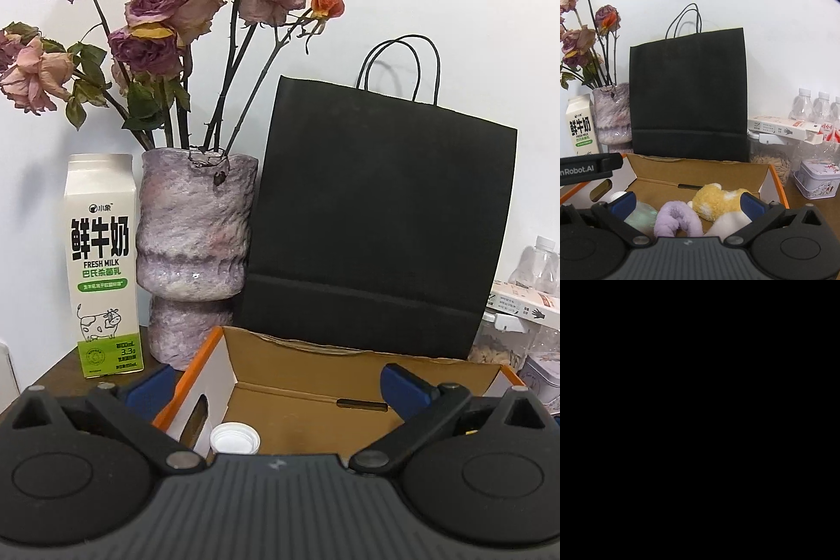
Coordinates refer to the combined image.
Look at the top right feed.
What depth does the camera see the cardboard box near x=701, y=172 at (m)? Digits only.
0.324
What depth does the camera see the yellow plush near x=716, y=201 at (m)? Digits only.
0.223
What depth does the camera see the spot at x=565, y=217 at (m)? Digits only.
0.056
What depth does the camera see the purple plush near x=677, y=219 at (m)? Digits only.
0.184
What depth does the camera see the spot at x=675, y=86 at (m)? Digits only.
0.300
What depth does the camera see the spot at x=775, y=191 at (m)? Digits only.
0.221
